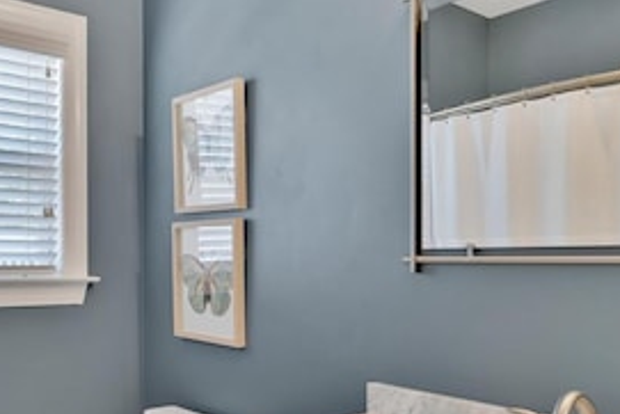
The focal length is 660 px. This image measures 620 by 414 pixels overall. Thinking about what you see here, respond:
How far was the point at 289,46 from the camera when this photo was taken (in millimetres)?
2025

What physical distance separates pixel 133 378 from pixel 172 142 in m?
0.92

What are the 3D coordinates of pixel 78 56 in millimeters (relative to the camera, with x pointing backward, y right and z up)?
(-2545, -843, 545)

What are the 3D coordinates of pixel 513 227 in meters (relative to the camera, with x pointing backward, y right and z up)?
(-1.38, 0.43, -0.05)

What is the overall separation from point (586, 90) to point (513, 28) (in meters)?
0.25

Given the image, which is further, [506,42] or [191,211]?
[191,211]

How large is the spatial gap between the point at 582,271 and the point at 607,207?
133 millimetres

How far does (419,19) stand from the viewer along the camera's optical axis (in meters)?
1.62

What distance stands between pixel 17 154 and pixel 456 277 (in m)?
1.67

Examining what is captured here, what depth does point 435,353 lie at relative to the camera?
153cm

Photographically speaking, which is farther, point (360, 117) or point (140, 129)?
point (140, 129)

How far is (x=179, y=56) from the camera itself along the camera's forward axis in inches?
99.4

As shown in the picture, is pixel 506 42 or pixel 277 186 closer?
pixel 506 42

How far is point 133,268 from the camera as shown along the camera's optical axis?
103 inches

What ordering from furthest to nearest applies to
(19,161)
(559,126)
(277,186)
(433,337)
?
(19,161) → (277,186) → (433,337) → (559,126)

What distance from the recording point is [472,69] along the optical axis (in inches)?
59.0

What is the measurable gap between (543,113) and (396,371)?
0.71m

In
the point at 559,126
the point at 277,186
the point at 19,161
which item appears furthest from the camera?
the point at 19,161

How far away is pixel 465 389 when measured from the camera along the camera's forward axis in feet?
4.75

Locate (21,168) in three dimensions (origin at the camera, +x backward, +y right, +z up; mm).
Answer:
(-2414, -1011, 128)

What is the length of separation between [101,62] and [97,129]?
0.84 ft

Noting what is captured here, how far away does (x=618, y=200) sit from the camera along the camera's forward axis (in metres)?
1.21

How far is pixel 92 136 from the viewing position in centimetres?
258
